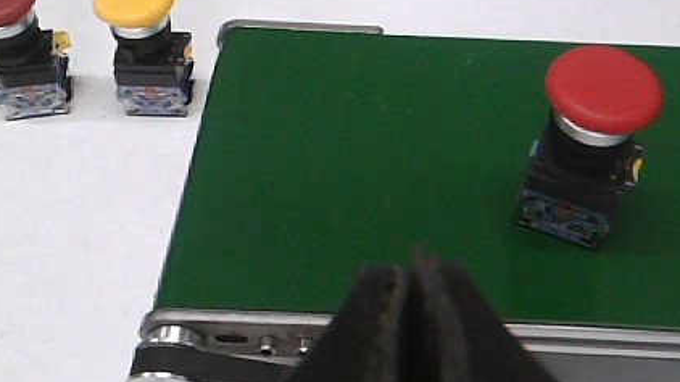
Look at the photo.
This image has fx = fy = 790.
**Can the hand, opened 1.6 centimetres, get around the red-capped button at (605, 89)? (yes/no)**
No.

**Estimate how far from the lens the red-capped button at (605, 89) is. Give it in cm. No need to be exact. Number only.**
27

